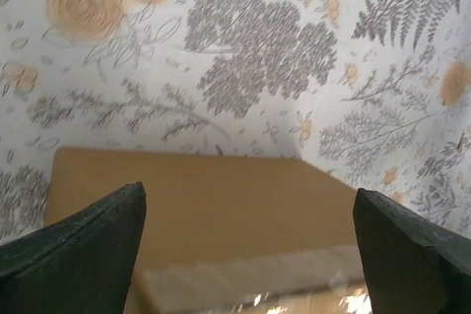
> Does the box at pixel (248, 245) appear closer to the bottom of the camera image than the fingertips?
yes
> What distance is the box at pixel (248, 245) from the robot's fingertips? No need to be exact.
around 5 centimeters
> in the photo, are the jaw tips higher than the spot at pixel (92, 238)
yes
